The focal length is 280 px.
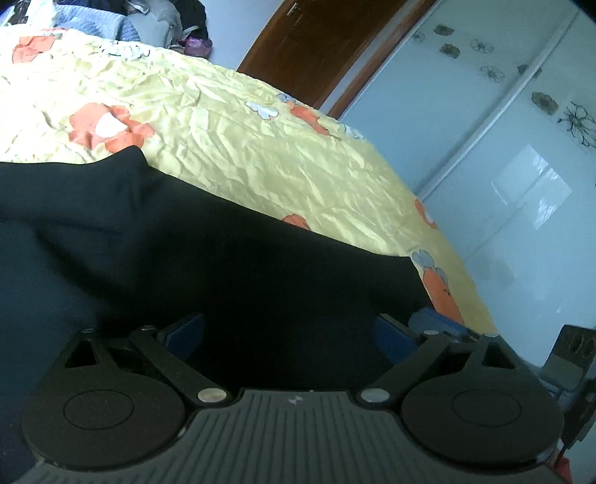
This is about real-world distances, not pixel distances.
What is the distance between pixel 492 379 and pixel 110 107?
35.0 centimetres

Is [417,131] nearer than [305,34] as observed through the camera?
Yes

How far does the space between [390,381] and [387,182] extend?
0.528m

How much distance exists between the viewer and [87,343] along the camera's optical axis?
7.3cm

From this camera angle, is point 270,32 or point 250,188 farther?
point 270,32

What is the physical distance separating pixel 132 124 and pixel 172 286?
0.185 metres

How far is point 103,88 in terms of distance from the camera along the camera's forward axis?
22.8cm

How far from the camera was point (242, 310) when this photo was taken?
163 mm

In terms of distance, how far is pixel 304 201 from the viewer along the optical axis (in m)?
0.303

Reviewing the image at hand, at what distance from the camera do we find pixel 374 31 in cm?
189.7

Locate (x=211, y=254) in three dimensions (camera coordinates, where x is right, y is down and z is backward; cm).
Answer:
(-5.5, 0.2, -17.4)

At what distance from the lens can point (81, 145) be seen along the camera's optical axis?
0.166 meters

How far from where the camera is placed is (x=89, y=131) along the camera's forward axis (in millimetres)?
179

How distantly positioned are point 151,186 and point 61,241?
0.253ft

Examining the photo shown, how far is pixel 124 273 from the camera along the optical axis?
0.130 m

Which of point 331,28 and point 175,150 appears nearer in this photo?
point 175,150

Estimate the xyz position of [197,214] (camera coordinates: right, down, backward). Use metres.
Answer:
(-0.069, -0.025, -0.184)

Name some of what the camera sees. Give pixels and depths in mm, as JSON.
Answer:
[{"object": "yellow flowered bedspread", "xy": [261, 149], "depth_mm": 322}, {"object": "white wardrobe", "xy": [503, 130], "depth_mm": 685}]
